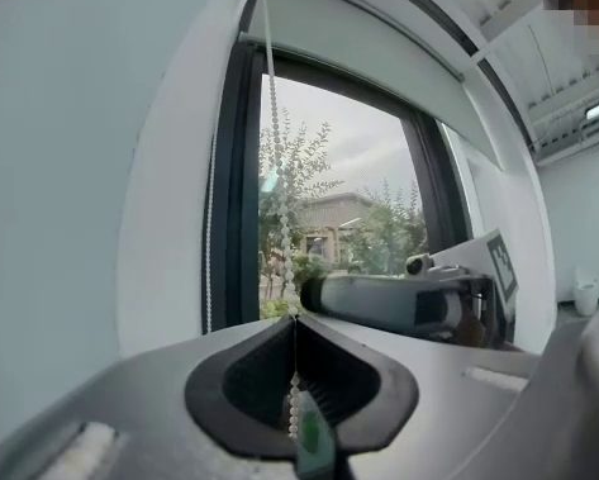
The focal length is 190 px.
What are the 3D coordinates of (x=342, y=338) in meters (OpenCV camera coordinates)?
(0.019, 0.044, 0.080)

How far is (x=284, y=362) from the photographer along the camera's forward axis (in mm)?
92

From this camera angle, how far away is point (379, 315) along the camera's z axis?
0.103 meters

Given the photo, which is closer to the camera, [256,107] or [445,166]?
[256,107]

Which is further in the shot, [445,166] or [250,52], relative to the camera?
[445,166]

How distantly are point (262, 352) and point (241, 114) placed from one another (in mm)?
404

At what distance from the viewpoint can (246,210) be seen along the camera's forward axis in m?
0.317

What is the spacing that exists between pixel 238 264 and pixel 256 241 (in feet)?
0.159

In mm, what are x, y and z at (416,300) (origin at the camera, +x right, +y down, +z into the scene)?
(68, 36, 102)

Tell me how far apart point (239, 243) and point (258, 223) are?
0.049 meters

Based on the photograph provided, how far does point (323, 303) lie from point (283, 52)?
636 millimetres

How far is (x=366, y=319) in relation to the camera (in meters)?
0.103

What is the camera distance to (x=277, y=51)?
0.391 meters

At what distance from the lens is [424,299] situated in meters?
0.100

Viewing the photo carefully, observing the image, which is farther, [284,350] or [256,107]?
[256,107]

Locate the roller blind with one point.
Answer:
(370, 43)

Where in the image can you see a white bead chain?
(279,148)

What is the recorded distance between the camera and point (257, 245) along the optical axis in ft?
1.048

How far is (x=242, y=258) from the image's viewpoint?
0.999 ft
